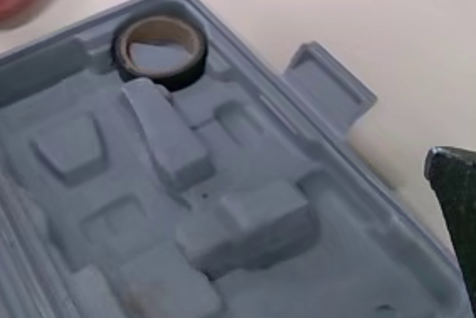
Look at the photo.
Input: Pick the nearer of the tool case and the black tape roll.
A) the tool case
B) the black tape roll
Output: A)
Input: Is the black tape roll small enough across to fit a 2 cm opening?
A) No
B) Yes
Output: A)
